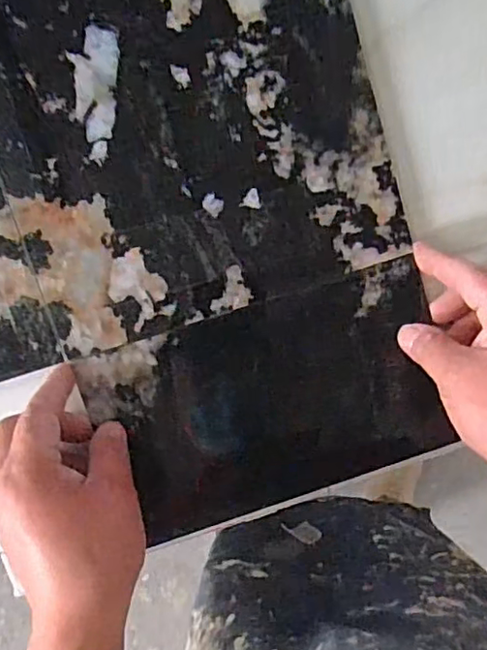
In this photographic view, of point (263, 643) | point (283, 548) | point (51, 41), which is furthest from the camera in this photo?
point (283, 548)

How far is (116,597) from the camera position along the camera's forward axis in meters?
0.31

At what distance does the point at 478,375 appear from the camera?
1.073 feet

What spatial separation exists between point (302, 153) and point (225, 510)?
0.761ft

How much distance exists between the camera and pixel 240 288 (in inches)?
15.27

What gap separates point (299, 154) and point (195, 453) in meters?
0.20

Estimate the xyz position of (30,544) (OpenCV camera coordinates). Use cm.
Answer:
(-10.9, 11.2, 30.4)

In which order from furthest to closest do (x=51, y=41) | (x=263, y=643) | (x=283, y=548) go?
(x=283, y=548) → (x=263, y=643) → (x=51, y=41)

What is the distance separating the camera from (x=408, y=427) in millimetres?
389

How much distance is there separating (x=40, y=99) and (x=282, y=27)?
0.15 metres

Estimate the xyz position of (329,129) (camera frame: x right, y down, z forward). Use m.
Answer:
(0.054, -0.119, 0.389)

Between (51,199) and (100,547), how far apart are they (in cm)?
20.6

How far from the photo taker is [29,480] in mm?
313

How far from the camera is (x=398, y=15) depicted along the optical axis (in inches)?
15.76

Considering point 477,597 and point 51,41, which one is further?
point 477,597

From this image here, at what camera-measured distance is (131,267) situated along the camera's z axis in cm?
38.4

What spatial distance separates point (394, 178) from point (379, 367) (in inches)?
4.74

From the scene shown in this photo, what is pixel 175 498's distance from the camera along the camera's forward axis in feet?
1.27

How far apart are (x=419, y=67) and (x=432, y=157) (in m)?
0.06

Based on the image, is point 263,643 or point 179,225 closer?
point 179,225

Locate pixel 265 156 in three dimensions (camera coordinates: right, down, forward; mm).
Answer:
(14, -102, 388)

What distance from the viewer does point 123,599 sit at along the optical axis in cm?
31.3

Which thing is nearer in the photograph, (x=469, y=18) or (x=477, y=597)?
(x=469, y=18)
